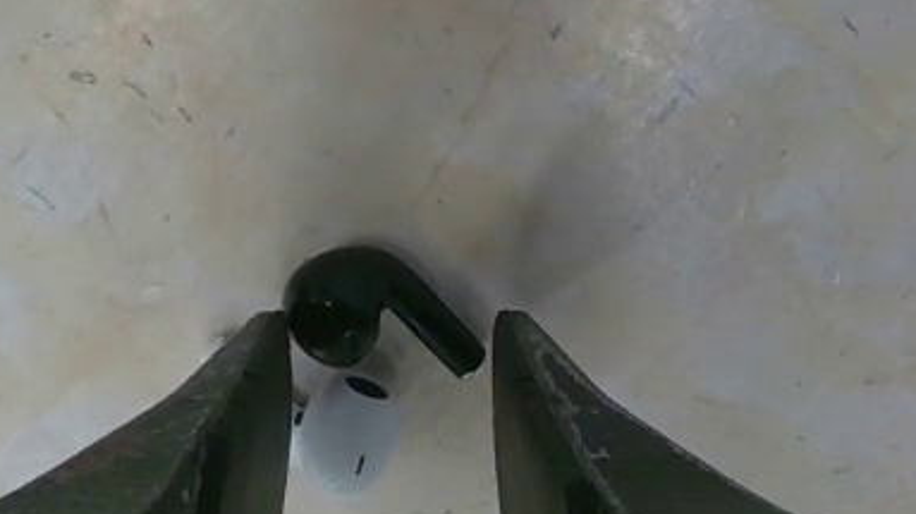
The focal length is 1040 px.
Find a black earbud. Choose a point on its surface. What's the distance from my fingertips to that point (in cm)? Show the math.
Where the fingertips would meet: pixel (391, 334), depth ≈ 14.9 cm
Black earbud: pixel (352, 280), depth ≈ 14.5 cm
Ahead = object depth − fingertip depth = 14.5 − 14.9 = -0.4 cm
Right of the fingertips ≈ -0.5 cm
Down from the fingertips ≈ -0.8 cm
Distance = √(ahead² + right² + down²) = √((-0.4)² + (-0.5)² + (-0.8)²) = 1.0 cm
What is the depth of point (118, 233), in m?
0.15
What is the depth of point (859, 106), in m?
0.14
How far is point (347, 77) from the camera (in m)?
0.14
